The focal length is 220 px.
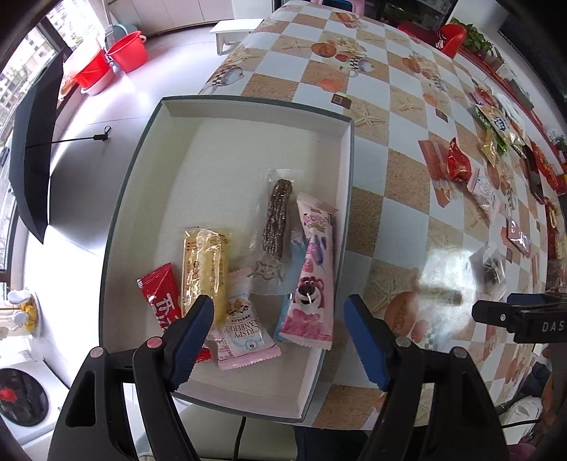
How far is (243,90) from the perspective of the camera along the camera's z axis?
212 millimetres

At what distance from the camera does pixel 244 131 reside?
0.657ft

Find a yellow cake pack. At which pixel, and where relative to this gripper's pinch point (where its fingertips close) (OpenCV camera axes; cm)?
[205,264], offset (-5.5, -1.7, 2.7)

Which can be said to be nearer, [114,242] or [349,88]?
[114,242]

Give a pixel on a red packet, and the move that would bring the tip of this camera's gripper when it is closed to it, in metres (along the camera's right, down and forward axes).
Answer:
(161, 296), offset (-0.096, 0.011, 0.026)

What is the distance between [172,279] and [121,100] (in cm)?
141.4

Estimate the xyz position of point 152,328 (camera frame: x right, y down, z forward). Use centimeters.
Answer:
(-11.9, 8.2, 17.0)

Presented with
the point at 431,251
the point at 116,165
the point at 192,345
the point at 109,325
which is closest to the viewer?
the point at 192,345

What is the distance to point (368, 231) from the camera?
192 mm

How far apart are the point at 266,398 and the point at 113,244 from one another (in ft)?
0.650

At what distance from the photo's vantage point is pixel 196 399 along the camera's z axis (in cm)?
13.9

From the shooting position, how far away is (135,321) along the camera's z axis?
0.169 m

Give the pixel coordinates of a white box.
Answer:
(227, 149)

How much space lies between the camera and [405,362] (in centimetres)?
6.1

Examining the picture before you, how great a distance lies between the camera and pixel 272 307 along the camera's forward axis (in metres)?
0.173

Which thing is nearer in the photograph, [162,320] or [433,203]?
[162,320]

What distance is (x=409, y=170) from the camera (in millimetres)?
202

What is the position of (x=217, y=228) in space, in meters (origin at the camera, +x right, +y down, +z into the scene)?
(-0.053, -0.011, 0.185)

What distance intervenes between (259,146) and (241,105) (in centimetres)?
4.8

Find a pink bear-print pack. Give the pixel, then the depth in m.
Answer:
(314, 273), 0.145 m

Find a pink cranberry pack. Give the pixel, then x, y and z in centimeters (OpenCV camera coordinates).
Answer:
(241, 326), at (-2.8, 6.5, 15.5)

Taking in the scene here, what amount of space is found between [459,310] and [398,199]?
0.498ft

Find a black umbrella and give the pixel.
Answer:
[32,160]
